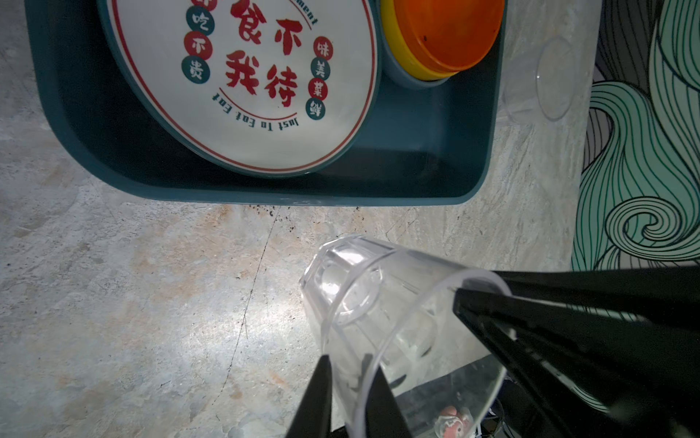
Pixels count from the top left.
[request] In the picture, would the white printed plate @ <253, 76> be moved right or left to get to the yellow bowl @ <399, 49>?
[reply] Right.
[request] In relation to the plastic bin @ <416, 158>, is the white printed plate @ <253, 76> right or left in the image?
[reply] Left.
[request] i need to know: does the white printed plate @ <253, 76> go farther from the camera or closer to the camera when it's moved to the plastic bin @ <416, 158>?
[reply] Farther.
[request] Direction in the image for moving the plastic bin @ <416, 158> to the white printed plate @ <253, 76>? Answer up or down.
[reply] Up.
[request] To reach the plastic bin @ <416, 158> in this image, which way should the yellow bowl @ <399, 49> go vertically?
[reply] Down.
